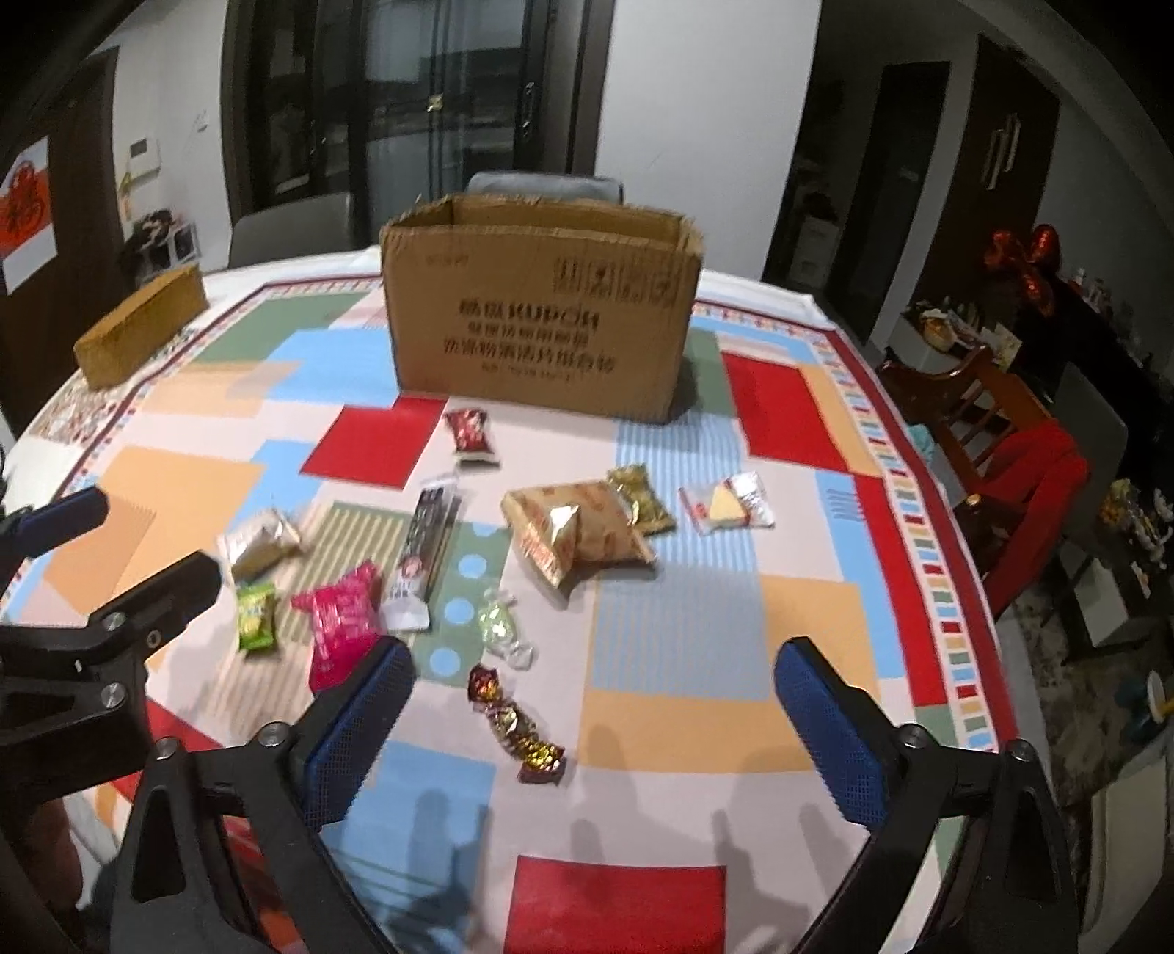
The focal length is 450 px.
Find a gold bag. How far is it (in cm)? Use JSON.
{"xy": [576, 531], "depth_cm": 24.3}
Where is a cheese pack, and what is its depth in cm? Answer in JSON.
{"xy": [726, 503], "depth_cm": 30.2}
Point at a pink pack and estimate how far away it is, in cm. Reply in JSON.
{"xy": [339, 621], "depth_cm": 19.5}
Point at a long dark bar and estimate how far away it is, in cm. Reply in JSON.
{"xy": [428, 541], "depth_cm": 25.1}
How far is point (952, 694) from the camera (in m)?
0.216
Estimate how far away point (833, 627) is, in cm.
25.1
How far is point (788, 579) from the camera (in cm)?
27.4
